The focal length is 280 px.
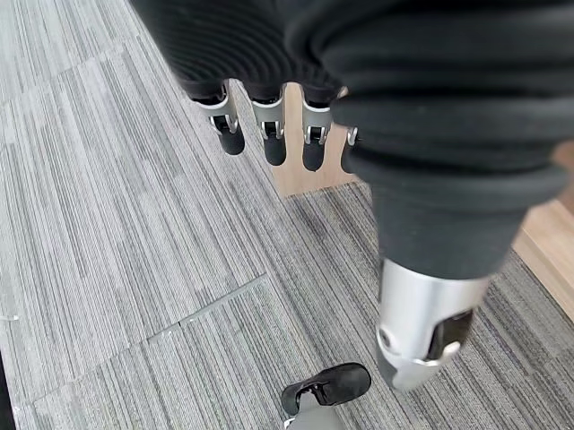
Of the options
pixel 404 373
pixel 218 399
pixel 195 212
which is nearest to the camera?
pixel 404 373

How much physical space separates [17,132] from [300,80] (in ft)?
3.88

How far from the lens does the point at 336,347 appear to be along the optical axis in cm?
59.4

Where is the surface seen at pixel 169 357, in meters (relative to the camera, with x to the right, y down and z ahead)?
(-0.270, 0.279, 0.620)

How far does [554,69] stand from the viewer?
4.0 cm

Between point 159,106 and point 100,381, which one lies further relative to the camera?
point 159,106

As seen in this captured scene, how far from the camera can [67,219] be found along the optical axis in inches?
29.57

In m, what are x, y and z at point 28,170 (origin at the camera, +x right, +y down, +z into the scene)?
(-0.762, -0.172, 0.813)

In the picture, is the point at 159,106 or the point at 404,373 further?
the point at 159,106

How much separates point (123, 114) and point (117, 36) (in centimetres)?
32.9

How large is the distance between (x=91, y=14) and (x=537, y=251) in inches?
58.97

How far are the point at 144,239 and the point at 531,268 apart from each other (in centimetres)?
88.1

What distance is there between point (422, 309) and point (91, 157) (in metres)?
0.98

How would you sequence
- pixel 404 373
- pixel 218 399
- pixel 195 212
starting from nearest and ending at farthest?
pixel 404 373
pixel 218 399
pixel 195 212

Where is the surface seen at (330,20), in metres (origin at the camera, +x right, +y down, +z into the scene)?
(0.006, -0.035, 0.048)

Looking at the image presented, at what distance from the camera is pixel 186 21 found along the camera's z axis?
62mm

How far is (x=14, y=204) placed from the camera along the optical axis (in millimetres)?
782

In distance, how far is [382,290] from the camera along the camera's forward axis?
0.243ft

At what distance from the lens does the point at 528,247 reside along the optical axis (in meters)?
0.58

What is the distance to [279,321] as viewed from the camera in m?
0.62

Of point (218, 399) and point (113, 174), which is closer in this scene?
point (218, 399)

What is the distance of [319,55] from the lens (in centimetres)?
5.7

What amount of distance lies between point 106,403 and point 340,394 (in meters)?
0.49
